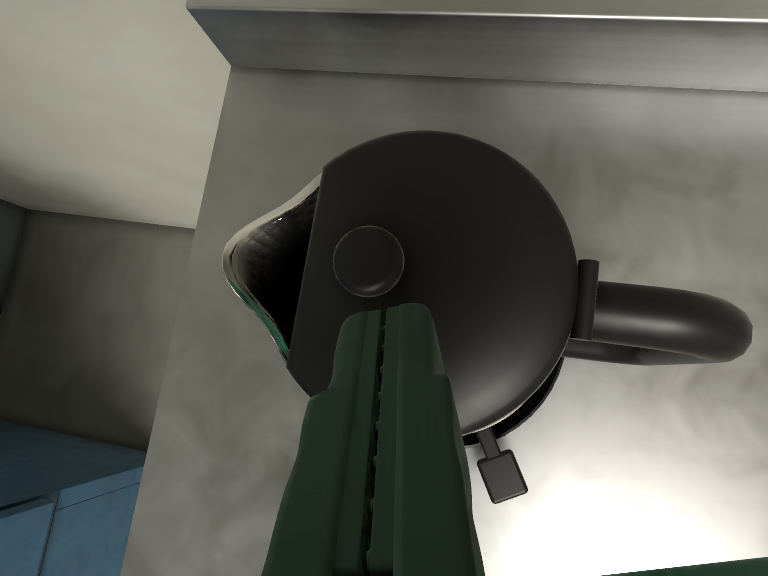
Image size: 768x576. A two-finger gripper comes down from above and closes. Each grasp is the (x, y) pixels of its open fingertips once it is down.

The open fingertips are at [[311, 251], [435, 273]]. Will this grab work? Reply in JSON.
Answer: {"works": true}

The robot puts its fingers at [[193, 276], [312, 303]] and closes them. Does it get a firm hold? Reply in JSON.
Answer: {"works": false, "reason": "misses"}

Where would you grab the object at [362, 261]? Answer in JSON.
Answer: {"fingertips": [[312, 297], [429, 238]]}

